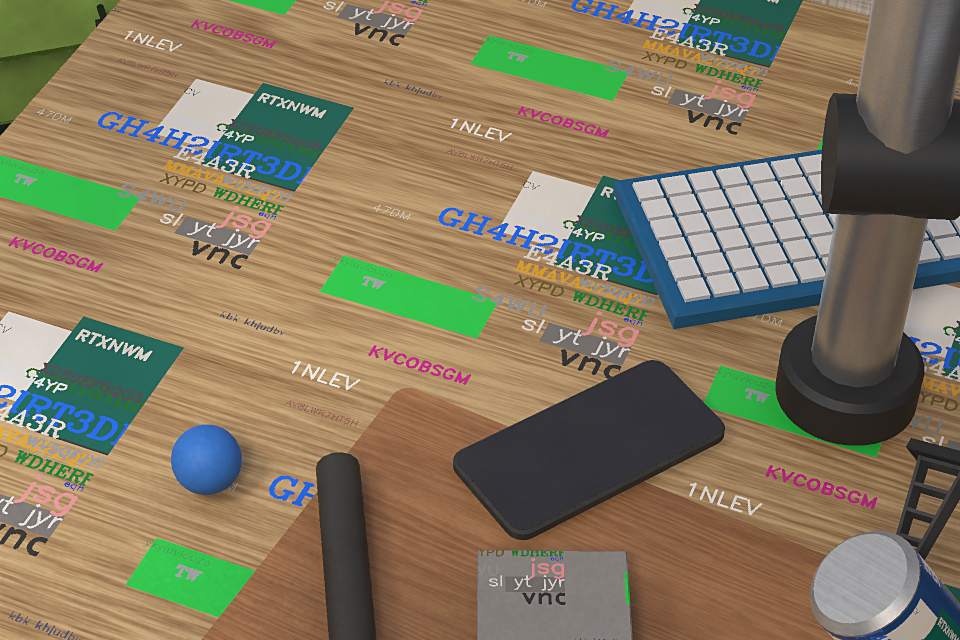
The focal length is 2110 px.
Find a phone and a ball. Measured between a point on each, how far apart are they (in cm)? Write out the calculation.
Phone: at (587, 449), depth ~ 121.5 cm
Ball: at (206, 459), depth ~ 116.9 cm
Difference in the image plane ~ 21.4 cm
Depth difference = 121.5 - 116.9 = 4.6 cm
Straight-line distance = sqrt(difference in the image plane**2 + depth difference**2) = sqrt(21.4**2 + 4.6**2) = 21.9 cm
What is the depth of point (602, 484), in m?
1.196
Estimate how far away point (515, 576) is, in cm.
112.2
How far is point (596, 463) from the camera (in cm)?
120.7
